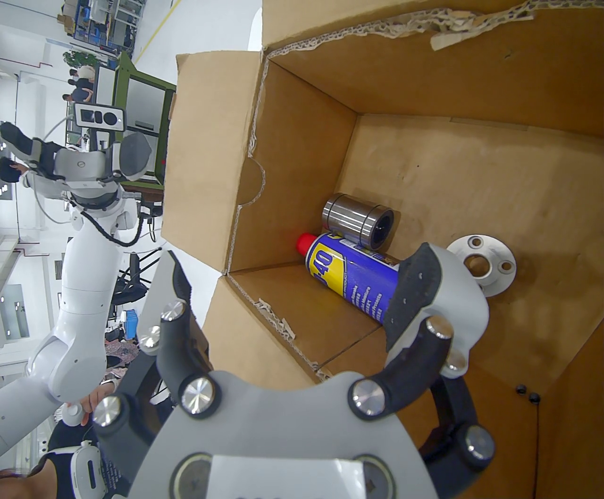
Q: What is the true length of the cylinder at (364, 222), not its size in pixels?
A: ~0.083 m
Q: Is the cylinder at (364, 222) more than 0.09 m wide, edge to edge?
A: no
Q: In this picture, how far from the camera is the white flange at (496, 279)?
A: ~0.185 m
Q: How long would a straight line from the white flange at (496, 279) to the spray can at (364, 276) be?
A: ~0.115 m
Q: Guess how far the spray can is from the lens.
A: ~0.234 m
